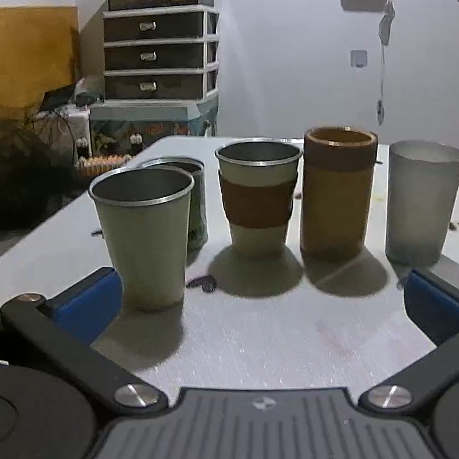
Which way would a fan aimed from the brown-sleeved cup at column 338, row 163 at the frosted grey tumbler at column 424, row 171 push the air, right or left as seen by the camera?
right
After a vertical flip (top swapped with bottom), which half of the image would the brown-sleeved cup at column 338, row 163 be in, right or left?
right
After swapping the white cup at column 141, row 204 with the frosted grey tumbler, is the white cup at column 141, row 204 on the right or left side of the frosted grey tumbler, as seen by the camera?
right
